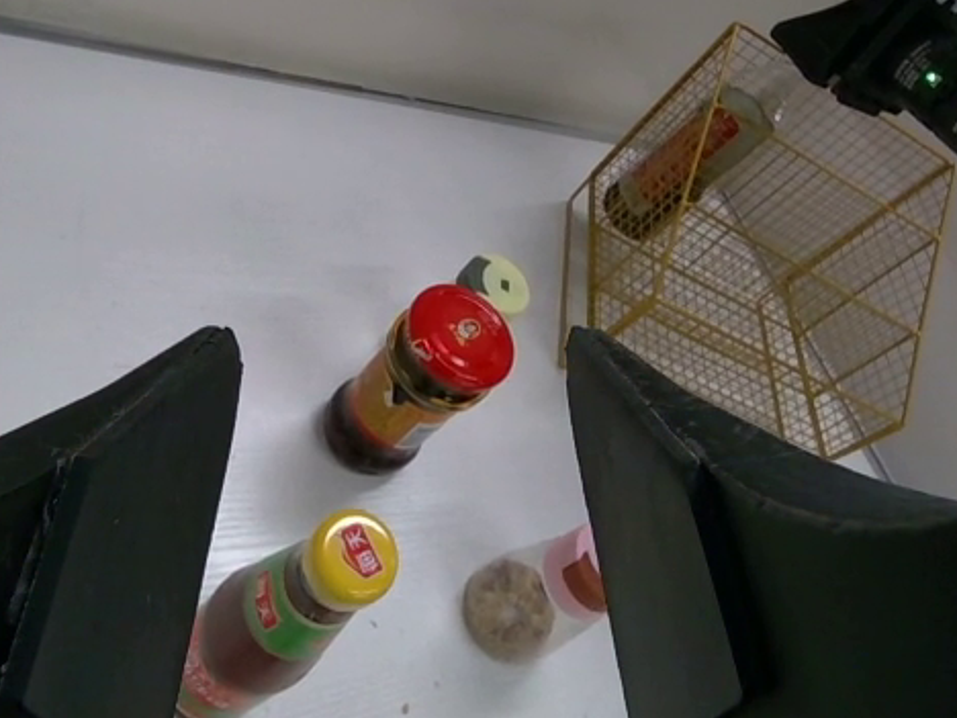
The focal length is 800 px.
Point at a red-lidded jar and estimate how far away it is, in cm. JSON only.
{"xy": [448, 354], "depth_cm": 42.3}
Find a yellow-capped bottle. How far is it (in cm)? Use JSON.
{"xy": [270, 620], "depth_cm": 29.8}
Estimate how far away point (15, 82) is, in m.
0.557
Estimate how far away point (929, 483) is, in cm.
81.8
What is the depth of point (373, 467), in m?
0.503
